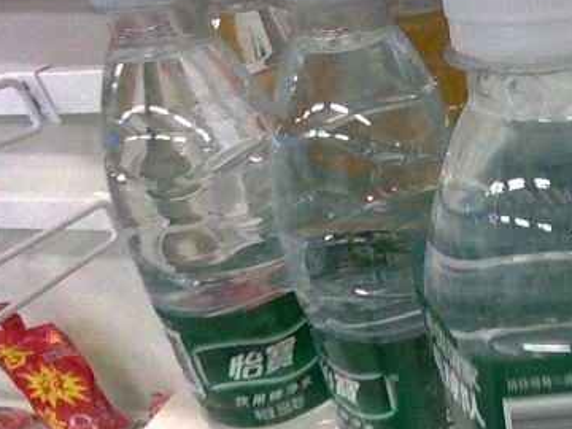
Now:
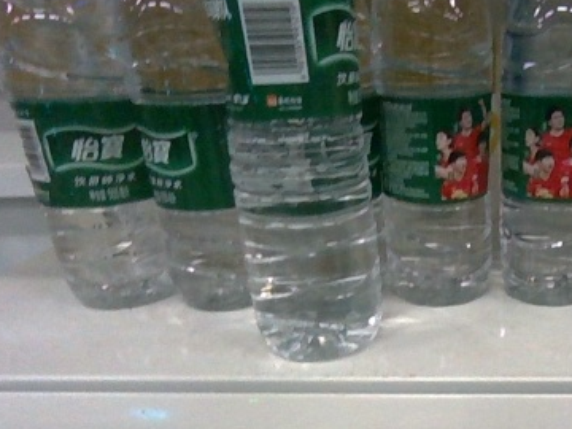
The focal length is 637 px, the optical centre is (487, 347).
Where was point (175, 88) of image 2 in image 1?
[365, 320]
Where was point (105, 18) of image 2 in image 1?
[264, 195]
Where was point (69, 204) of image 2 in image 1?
[230, 423]
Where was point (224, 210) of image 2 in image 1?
out of view
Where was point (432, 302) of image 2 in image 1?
out of view
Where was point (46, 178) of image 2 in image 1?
[201, 393]
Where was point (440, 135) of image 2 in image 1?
out of view
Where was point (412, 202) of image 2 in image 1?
out of view
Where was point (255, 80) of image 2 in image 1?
out of view
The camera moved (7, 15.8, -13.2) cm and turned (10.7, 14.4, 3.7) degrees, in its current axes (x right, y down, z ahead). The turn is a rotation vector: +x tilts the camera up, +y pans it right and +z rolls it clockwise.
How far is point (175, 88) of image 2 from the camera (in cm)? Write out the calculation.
In image 1: (365, 320)
Lens distortion: small
With the camera's turn undone = (365, 320) rotated by (-10.7, -14.4, -3.7) degrees = (186, 457)
Disparity in y = 457 - 88 = 369 px
Pixels from centre = 457 - 347 = 110 px
Depth = (focal length × move down - pixels from centre × move ahead) / disparity = (637 × 15.8 - 110 × (-13.2)) / 369 = (10064.6 - (-1452)) / 369 = 11516.6 / 369 = 31.2 cm
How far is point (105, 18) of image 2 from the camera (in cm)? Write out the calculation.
In image 1: (264, 195)
Lens distortion: small
With the camera's turn undone = (264, 195) rotated by (-10.7, -14.4, -3.7) degrees = (64, 327)
Disparity in y = 327 - 18 = 309 px
Pixels from centre = 327 - 347 = -20 px
Depth = (focal length × move down - pixels from centre × move ahead) / disparity = (637 × 15.8 - (-20) × (-13.2)) / 309 = (10064.6 - 264) / 309 = 9800.6 / 309 = 31.7 cm
